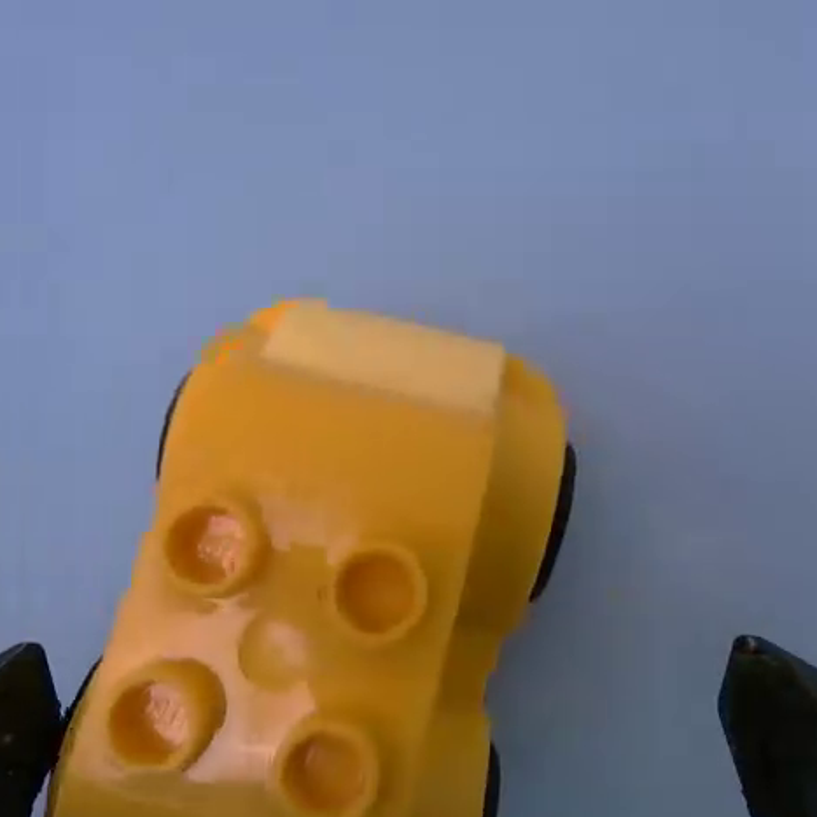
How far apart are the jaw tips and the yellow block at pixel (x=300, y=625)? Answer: Approximately 3.0 cm.
